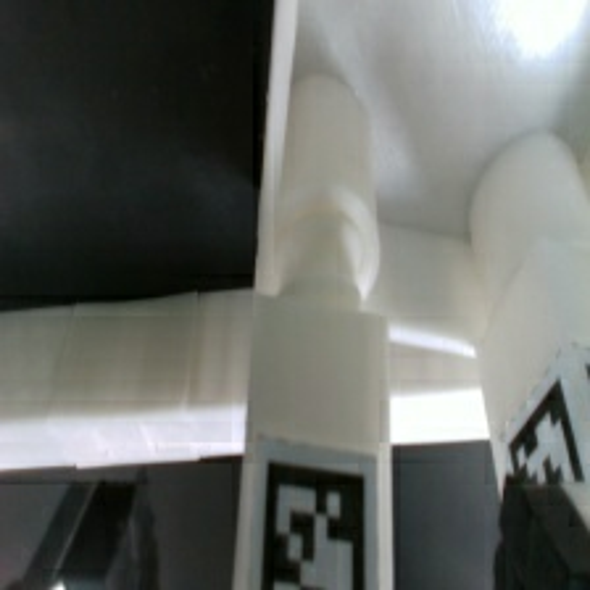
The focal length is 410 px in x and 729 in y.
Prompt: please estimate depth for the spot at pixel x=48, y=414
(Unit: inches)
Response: 6.1 inches, roughly.

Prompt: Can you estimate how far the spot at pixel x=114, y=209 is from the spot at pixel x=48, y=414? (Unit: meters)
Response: Somewhere around 0.050 meters.

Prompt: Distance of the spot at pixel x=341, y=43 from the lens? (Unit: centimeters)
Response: Somewhere near 11.5 centimeters.

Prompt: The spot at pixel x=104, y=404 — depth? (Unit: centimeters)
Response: The depth is 15.3 centimeters.

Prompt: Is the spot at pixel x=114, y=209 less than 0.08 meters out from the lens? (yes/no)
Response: no

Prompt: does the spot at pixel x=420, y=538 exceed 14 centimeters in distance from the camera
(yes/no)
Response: yes

